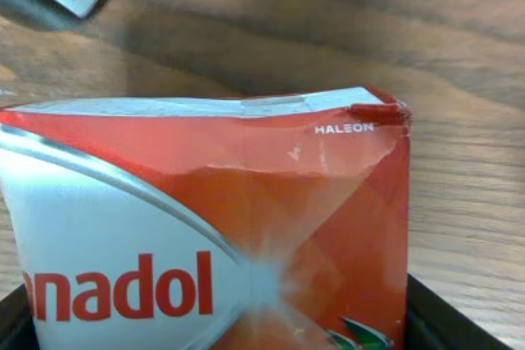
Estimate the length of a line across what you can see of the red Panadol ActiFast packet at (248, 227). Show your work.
Physical size ≈ 6.0 cm
Edges: (14, 227), (406, 227)
Size in the image = 406 - 14 = 392 px
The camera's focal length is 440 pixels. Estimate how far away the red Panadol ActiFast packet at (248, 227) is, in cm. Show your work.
Distance = focal length × physical size / size in the image = 440 × 6.0 / 392 = 6.7 cm
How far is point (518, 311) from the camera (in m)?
0.132
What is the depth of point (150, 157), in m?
0.064
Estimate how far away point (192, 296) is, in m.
0.063
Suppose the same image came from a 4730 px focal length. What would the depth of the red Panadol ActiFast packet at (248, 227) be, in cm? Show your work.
Distance = focal length × physical size / size in the image = 4730 × 6.0 / 392 = 72.4 cm
